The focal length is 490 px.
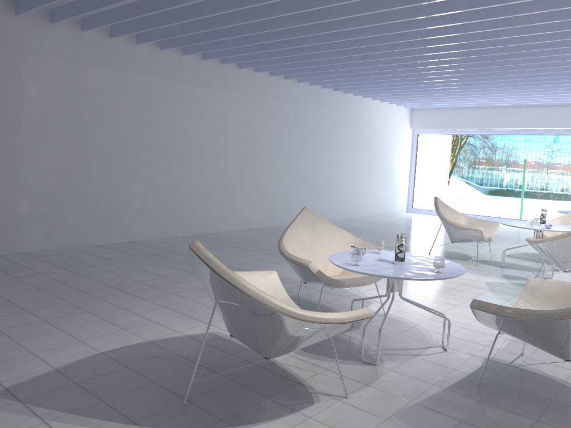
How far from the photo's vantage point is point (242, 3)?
438 centimetres

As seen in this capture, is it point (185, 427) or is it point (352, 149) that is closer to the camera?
point (185, 427)

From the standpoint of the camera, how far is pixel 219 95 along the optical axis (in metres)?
7.19

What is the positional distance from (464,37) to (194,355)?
14.1ft

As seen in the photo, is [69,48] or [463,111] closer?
[69,48]

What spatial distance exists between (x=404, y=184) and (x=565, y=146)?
12.0 feet

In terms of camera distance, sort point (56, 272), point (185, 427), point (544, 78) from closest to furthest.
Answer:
point (185, 427) → point (56, 272) → point (544, 78)

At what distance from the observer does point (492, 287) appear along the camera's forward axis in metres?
4.80

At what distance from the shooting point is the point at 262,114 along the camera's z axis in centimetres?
790

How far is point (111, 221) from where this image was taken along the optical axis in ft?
20.0

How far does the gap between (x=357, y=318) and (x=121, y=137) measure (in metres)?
4.73

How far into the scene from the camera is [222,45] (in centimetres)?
611

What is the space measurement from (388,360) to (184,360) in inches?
45.8

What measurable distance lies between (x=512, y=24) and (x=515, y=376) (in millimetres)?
3322

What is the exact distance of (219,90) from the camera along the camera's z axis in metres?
7.17

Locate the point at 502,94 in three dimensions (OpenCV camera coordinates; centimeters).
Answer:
(393, -217, 897)

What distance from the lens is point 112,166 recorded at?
237 inches

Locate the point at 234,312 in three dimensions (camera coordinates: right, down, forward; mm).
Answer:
(-230, 443, 2228)

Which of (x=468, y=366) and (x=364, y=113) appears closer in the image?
(x=468, y=366)

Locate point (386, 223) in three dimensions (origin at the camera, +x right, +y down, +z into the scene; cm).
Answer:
(196, 18, 963)

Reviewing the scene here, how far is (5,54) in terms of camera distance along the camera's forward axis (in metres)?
5.01

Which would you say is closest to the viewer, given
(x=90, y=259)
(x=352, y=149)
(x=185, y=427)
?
(x=185, y=427)

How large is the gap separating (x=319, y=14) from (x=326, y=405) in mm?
3675
